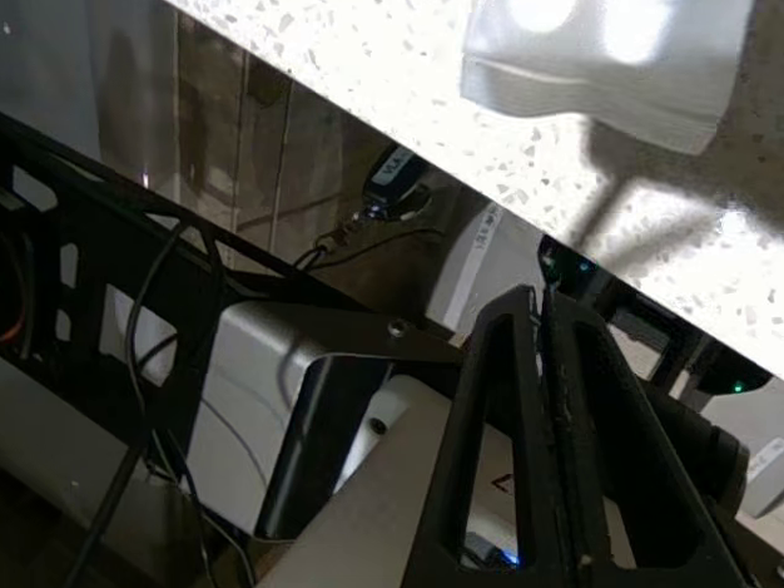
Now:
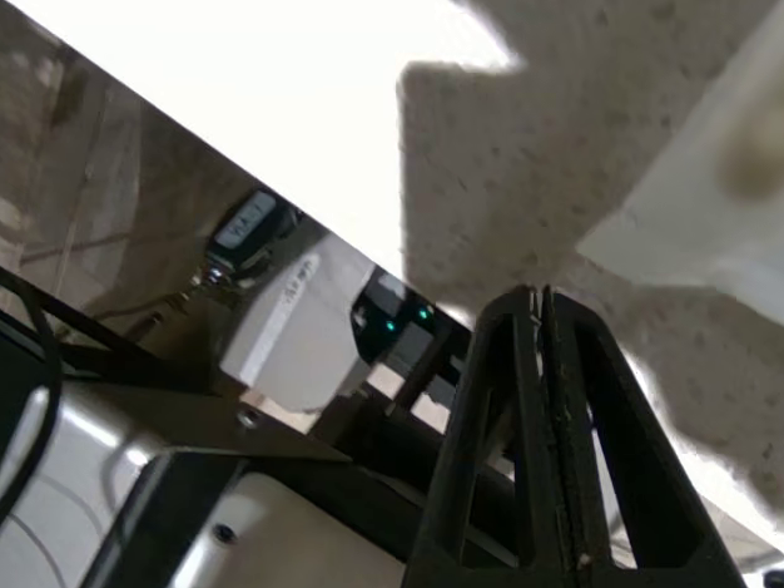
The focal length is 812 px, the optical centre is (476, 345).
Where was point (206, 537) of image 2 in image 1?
[364, 429]
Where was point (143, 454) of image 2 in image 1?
[306, 358]
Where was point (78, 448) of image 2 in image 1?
[258, 356]
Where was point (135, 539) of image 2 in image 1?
[312, 434]
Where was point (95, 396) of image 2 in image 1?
[266, 312]
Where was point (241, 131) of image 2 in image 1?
[306, 58]
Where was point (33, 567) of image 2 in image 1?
[238, 458]
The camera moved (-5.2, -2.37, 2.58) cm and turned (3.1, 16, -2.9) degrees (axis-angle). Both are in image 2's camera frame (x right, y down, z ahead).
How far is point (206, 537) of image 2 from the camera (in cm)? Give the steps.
In image 1: (364, 429)
Lens distortion: small
Without the rotation = (364, 429) rotated by (-3.1, -16, 2.9) degrees = (109, 471)
Disparity in x = 109 - 206 = -97 px
Pixels from centre = 109 - 476 = -367 px
Depth = (focal length · move right - pixels from centre · move ahead) / disparity = (812 · (-5.2) - (-367) · 2.58) / (-97) = (-4222.4 - (-946.86)) / (-97) = -3275.54 / (-97) = 33.8 cm
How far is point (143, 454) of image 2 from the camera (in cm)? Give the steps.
In image 1: (306, 358)
Lens distortion: small
Without the rotation = (306, 358) rotated by (-3.1, -16, 2.9) degrees = (45, 390)
Disparity in x = 45 - 143 = -98 px
Pixels from centre = 45 - 476 = -431 px
Depth = (focal length · move right - pixels from centre · move ahead) / disparity = (812 · (-5.2) - (-431) · 2.58) / (-98) = (-4222.4 - (-1111.98)) / (-98) = -3110.42 / (-98) = 31.7 cm
